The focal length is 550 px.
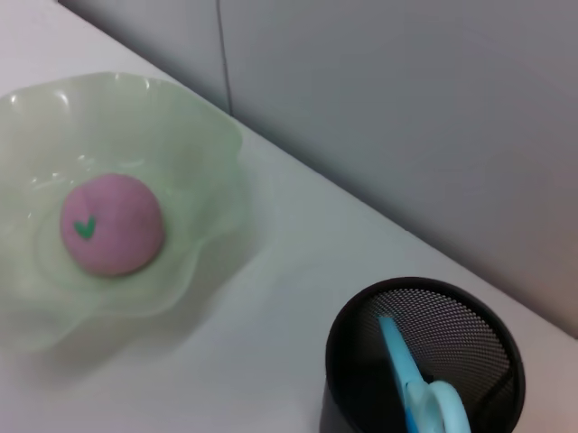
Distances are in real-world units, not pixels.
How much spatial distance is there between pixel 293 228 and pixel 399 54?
0.475 ft

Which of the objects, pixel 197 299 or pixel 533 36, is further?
pixel 197 299

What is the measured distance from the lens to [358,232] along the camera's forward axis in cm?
39.5

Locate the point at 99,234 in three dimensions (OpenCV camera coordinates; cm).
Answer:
(-12.3, 1.0, 34.7)

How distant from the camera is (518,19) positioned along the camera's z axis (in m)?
0.252

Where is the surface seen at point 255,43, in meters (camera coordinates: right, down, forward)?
(-0.029, -0.128, 0.404)

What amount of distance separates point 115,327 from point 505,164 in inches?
10.15

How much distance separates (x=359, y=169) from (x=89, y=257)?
19.8 cm

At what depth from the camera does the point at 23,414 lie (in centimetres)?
32.1

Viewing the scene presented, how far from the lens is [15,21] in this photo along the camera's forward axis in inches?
21.64

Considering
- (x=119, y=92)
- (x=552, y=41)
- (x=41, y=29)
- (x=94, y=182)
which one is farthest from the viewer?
(x=41, y=29)

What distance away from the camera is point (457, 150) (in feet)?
1.074

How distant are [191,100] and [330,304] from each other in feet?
0.585

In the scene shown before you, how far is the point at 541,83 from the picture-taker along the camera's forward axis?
0.264m

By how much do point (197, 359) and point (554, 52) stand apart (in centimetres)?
25.7

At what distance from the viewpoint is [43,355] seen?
34.2 cm

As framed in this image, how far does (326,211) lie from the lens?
0.406 m

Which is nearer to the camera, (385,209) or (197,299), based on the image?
(197,299)

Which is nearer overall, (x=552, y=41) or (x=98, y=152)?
(x=552, y=41)

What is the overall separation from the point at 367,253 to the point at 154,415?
0.172 m

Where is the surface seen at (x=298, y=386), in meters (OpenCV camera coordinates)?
(0.002, 0.101, 0.329)

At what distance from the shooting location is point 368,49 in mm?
327

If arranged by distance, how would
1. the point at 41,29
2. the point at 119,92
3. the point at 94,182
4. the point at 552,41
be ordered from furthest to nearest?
the point at 41,29 → the point at 119,92 → the point at 94,182 → the point at 552,41
